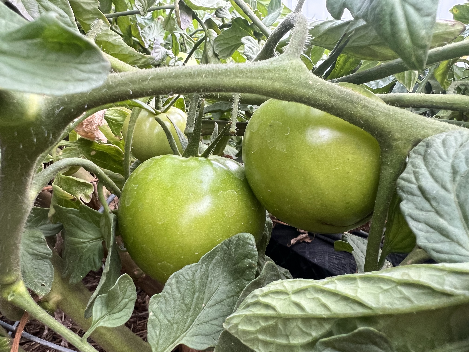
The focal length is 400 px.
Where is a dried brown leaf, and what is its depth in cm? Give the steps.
Pixel: (93, 127)
Opposite edges: (86, 138), (105, 109)
Size in pixels = √((105 − 86)² + (138 − 109)²) = 35 px
Actual size ≈ 2.4 cm
Distance from the camera = focal length × actual size / size in pixels = 400 × 2.4 / 35 = 27.4 cm
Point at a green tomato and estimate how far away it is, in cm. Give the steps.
Pixel: (185, 211)
Opposite edges: (121, 233), (249, 188)
Size in pixels = √((249 − 121)² + (233 − 188)²) = 136 px
Actual size ≈ 6.9 cm
Distance from the camera = focal length × actual size / size in pixels = 400 × 6.9 / 136 = 20.3 cm
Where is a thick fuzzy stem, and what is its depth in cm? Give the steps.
Pixel: (384, 200)
Opposite edges: (368, 271), (395, 146)
Size in pixels = √((395 − 368)² + (271 − 146)²) = 128 px
Actual size ≈ 5.5 cm
Distance from the camera = focal length × actual size / size in pixels = 400 × 5.5 / 128 = 17.2 cm
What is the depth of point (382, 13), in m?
0.147
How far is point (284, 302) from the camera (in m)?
0.135
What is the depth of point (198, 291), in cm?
17.0
